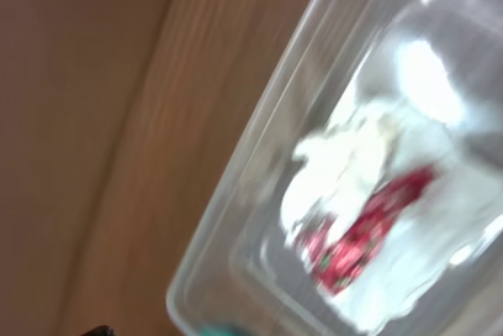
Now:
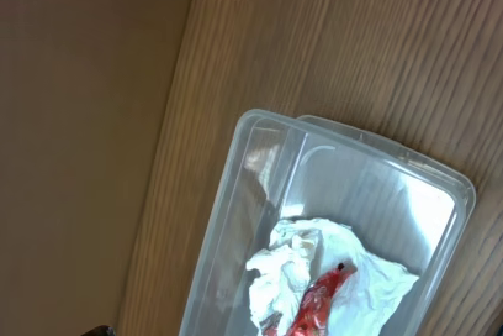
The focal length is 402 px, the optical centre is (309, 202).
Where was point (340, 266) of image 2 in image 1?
[423, 168]
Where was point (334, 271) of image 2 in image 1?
[414, 171]
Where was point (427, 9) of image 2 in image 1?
out of view
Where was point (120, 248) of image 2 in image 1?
[112, 109]
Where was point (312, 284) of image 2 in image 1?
[382, 186]
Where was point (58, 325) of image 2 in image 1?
[25, 192]
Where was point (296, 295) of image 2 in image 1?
[360, 195]
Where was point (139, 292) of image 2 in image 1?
[131, 169]
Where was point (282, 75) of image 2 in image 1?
out of view
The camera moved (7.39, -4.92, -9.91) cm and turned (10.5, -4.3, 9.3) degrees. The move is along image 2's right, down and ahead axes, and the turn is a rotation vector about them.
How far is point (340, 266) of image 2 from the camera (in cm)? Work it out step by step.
In image 1: (423, 168)
Lens distortion: small
Corrected for the turn = (423, 168) rotated by (-10.5, 4.3, -9.3) degrees = (455, 221)
Parallax in x = 455 - 340 = 115 px
Pixels from centre = 455 - 309 = 146 px
Depth = (focal length × move right - pixels from centre × move ahead) / parallax = (402 × 7.39 - 146 × (-9.91)) / 115 = (2970.78 - (-1446.86)) / 115 = 4417.64 / 115 = 38.4 cm
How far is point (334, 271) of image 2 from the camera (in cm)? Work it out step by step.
In image 1: (414, 171)
Lens distortion: small
Corrected for the turn = (414, 171) rotated by (-10.5, 4.3, -9.3) degrees = (446, 225)
Parallax in x = 446 - 334 = 112 px
Pixels from centre = 446 - 309 = 137 px
Depth = (focal length × move right - pixels from centre × move ahead) / parallax = (402 × 7.39 - 137 × (-9.91)) / 112 = (2970.78 - (-1357.67)) / 112 = 4328.45 / 112 = 38.6 cm
